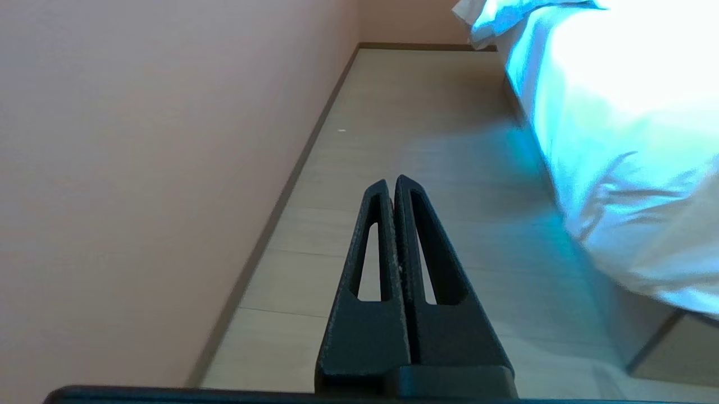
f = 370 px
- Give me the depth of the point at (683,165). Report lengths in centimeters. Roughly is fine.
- Estimated at 44 cm.
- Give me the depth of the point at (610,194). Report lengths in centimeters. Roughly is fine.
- Estimated at 53 cm.
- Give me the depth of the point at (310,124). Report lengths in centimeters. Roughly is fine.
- Estimated at 146 cm.
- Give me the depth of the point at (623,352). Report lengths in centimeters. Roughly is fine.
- Estimated at 77 cm.
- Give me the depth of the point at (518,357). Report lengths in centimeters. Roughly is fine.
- Estimated at 79 cm.
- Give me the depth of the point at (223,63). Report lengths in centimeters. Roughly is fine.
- Estimated at 78 cm.
